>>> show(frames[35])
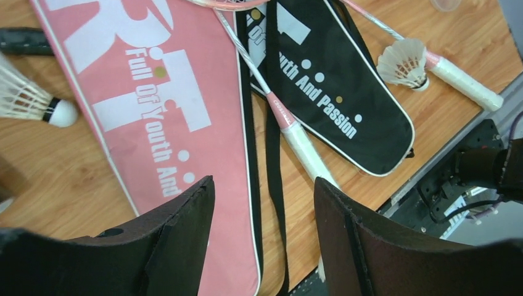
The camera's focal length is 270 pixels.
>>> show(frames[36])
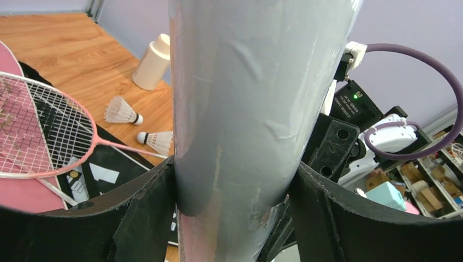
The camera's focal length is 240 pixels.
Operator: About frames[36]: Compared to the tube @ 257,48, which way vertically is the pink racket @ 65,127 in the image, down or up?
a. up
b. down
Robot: b. down
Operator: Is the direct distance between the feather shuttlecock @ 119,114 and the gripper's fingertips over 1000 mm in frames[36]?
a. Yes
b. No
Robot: b. No
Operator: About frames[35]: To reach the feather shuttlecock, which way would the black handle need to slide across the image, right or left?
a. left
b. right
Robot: b. right
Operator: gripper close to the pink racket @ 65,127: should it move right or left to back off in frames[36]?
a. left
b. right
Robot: b. right
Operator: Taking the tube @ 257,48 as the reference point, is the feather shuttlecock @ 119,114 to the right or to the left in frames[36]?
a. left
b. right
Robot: a. left
